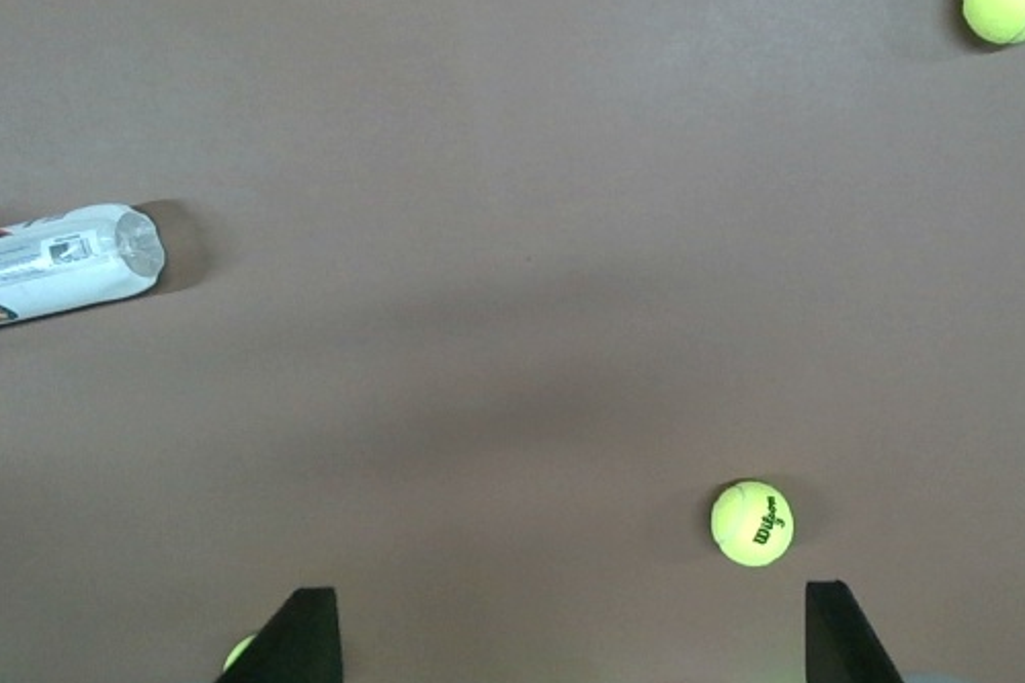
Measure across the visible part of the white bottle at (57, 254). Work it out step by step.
Physical span ~ 7.1 cm
Opposite edges: (49, 217), (69, 307)
Span in the image = sqrt((69 - 49)**2 + (307 - 217)**2) = 92 px
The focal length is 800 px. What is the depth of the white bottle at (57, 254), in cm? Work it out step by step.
Depth = focal length * physical span / span in the image = 800 * 7.1 / 92 = 61.7 cm
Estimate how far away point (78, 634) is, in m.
0.753
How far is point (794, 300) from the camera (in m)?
0.661
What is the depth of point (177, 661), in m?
0.756
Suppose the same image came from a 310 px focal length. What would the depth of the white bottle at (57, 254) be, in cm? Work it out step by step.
Depth = focal length * physical span / span in the image = 310 * 7.1 / 92 = 23.9 cm
